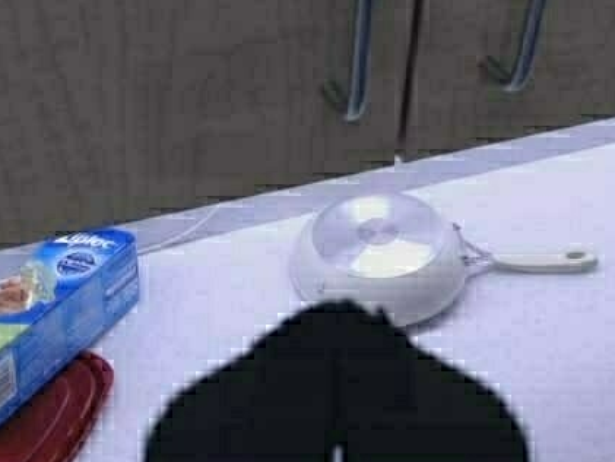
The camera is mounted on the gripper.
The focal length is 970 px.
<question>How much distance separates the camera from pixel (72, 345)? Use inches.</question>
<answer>28.9 inches</answer>
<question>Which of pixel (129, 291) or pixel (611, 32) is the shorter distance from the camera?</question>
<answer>pixel (611, 32)</answer>
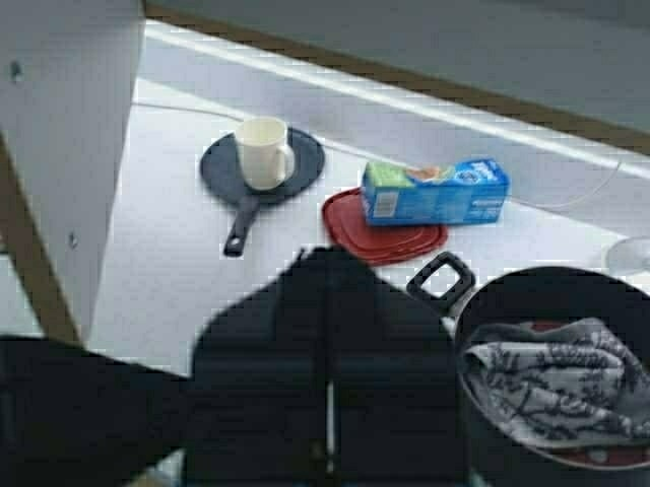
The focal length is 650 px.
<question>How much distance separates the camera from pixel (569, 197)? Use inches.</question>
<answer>32.8 inches</answer>
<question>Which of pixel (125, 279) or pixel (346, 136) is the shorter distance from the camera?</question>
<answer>pixel (125, 279)</answer>
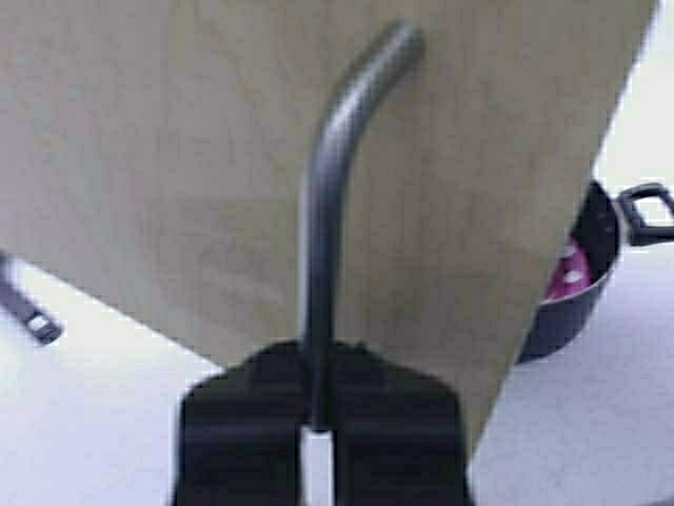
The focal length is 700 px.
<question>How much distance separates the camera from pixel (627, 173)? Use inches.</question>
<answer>33.4 inches</answer>
